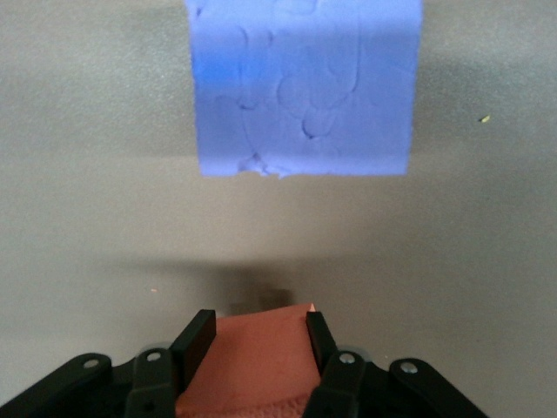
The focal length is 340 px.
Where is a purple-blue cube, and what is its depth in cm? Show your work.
Pixel: (305, 86)
Edges: (194, 88), (414, 88)
Apparent span = 414 - 194 = 220 px
True span ~ 5.9 cm
Depth = focal length * true span / apparent span = 340 * 5.9 / 220 = 9.1 cm
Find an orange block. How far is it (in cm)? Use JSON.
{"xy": [254, 359], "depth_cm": 13.8}
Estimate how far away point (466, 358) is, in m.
0.194
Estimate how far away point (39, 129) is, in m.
0.154
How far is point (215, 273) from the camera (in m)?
0.179
